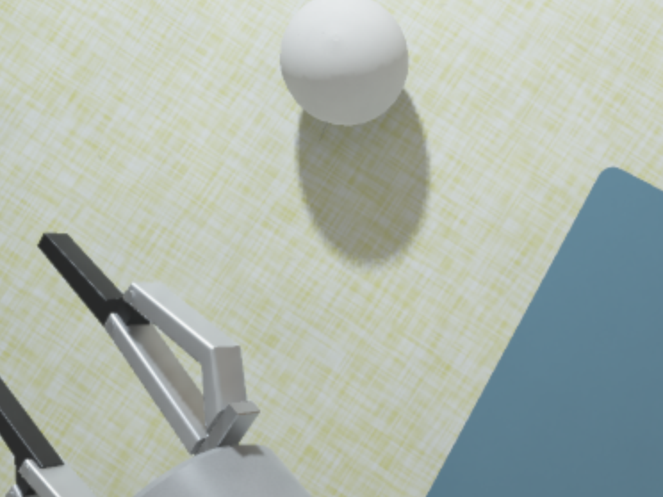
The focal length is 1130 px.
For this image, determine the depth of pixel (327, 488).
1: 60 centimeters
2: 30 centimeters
1: 60 centimeters

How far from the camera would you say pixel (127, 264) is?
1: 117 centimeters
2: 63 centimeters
2: 63 centimeters

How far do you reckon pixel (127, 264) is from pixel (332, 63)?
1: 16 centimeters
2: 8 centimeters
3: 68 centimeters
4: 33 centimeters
1: 16 centimeters

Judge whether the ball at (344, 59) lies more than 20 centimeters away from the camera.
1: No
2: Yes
2: Yes

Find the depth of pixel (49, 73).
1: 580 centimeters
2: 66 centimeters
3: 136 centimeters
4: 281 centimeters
2: 66 centimeters

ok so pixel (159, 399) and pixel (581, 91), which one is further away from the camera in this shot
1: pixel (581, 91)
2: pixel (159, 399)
1: pixel (581, 91)

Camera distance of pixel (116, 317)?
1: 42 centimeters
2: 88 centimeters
1: 42 centimeters

